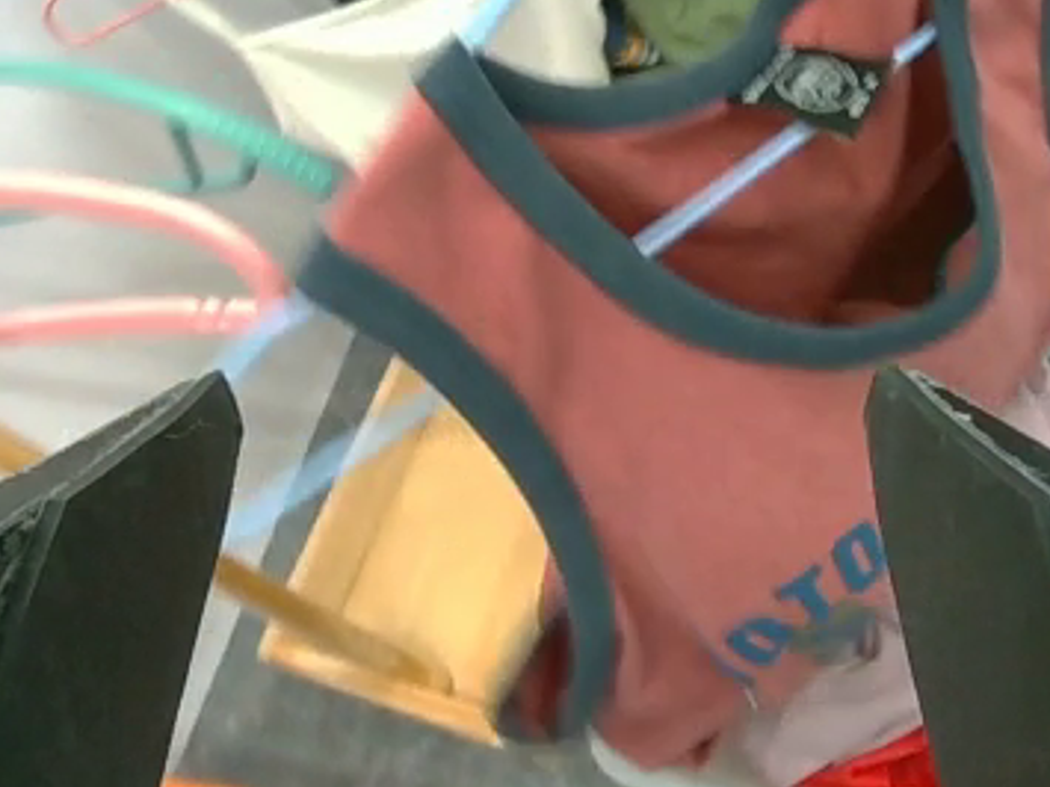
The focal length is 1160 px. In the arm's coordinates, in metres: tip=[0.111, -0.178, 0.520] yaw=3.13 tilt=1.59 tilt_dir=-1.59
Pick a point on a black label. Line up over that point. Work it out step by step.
Black label: at (817, 87)
Spot straight below the gripper: below the picture
Error right in the picture ≈ 0.014 m
Error up in the picture ≈ 0.176 m
Picture right, in the arm's axes = (cos(yaw), sin(yaw)) = (cos(3.13), sin(3.13)) = (-1.000, 0.012)
Picture up, in the arm's axes = (-sin(yaw), cos(yaw)) = (-0.012, -1.000)
Move = error right × picture right + error up × picture up = 0.014 × (-1.000, 0.012) + 0.176 × (-0.012, -1.000) = (-0.016, -0.176) m
Goal = tip + move = (0.111, -0.178) + (-0.016, -0.176) = (0.095, -0.354) m
Distance to move = √((-0.016)² + (-0.176)²) = 0.177 m
Lined up already (within 0.02 m)? 0.177 ≥ 0.02, so no
